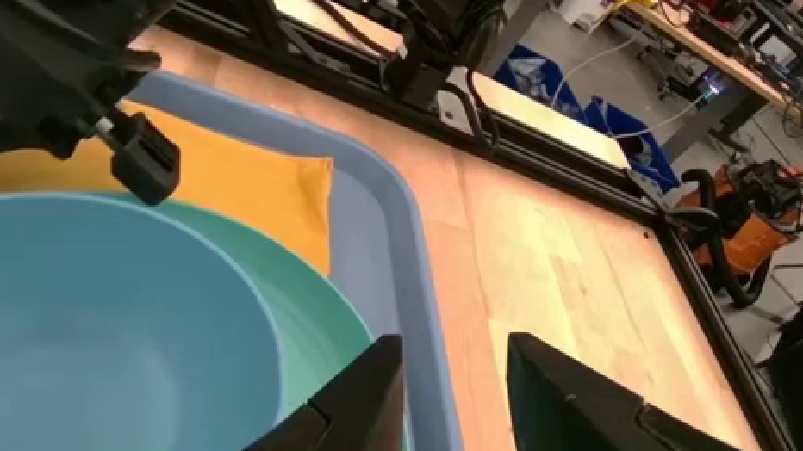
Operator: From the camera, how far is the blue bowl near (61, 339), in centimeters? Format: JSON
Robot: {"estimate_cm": 24.1}
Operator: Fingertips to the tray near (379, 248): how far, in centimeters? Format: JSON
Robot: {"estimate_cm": 31.4}
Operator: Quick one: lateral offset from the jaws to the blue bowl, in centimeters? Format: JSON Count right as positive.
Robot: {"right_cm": -15.8}
